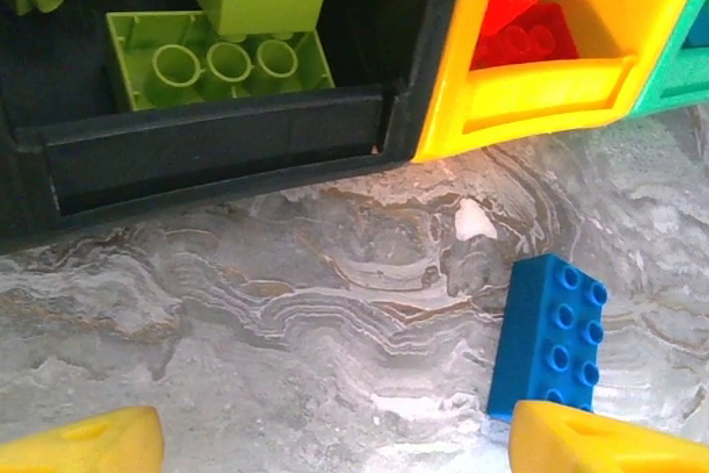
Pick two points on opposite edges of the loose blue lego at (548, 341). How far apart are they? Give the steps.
Real size ≈ 3.7 cm
Edge pixels: (501, 332), (598, 351)
Size in the image = √((598 - 501)² + (351 - 332)²) = 99 px
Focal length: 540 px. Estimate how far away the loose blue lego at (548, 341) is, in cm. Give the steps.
Distance from the camera = focal length · real size / size in the image = 540 · 3.7 / 99 = 20.2 cm
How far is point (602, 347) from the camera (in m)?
0.23
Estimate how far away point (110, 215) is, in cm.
12.4
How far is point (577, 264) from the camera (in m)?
0.24
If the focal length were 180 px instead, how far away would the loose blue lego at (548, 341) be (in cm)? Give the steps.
Distance from the camera = focal length · real size / size in the image = 180 · 3.7 / 99 = 6.7 cm
